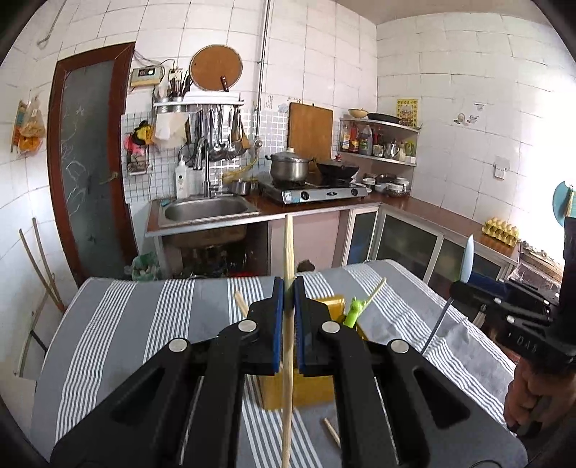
For the sink at (207, 209) versus the striped counter at (151, 324), closer to the camera is the striped counter.
In camera coordinates, the surface at (185, 296) has a depth of 48 centimetres.
The z-distance from the camera to the surface at (273, 316) is 8 centimetres.
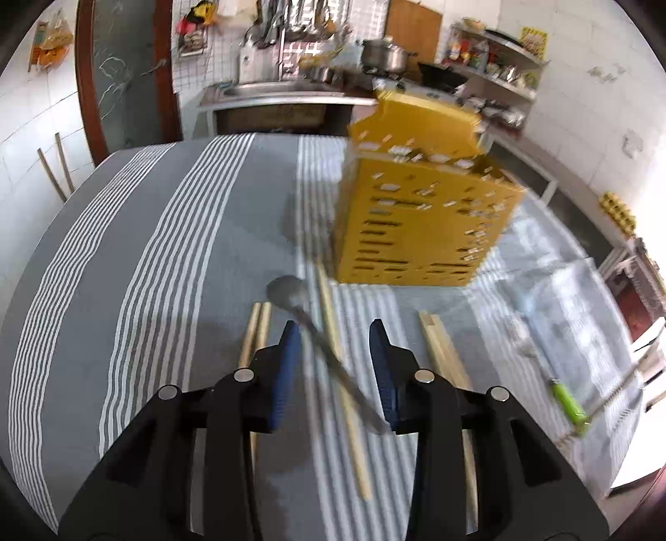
For the striped cloth at (175, 258) versus the surface at (393, 435), closer to the camera is the surface at (393, 435).
In camera coordinates, the surface at (485, 387) has a depth of 18 centimetres.
The z-distance from the camera to the surface at (466, 244) is 21 centimetres.
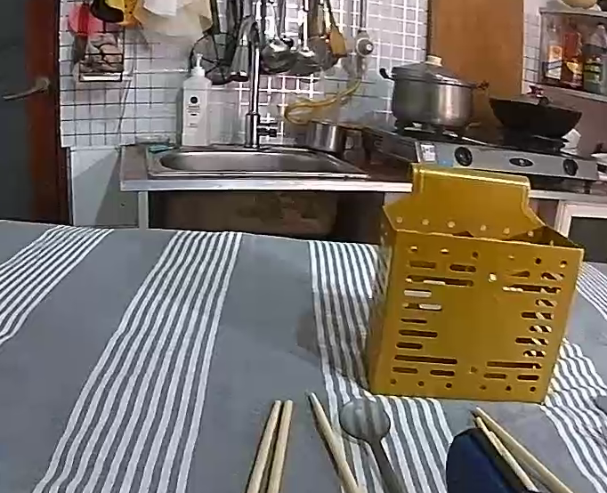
For the tabletop at (76, 430) versus the surface at (236, 68), closer to the camera is the tabletop at (76, 430).
In camera coordinates, the surface at (595, 118) has a depth of 213 centimetres.
The z-distance from the camera to the dark spoon at (387, 483) is 30 centimetres.
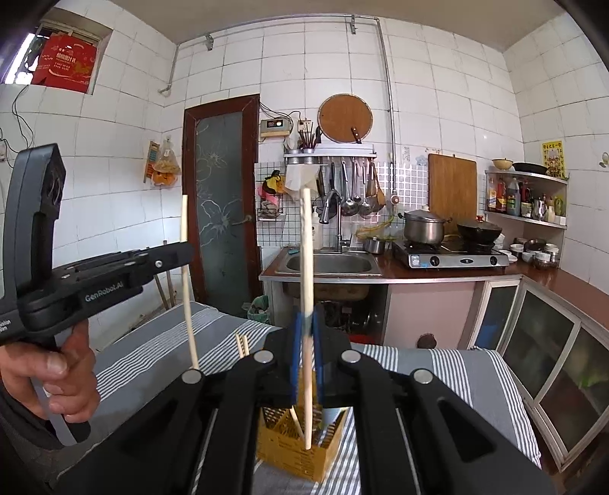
For the surface at (421, 428) versus the surface at (472, 381), closer to the camera is the surface at (421, 428).
In camera coordinates, the surface at (466, 275) has a depth of 98 centimetres.
The z-distance from the camera to the surface at (252, 388) is 6 centimetres.
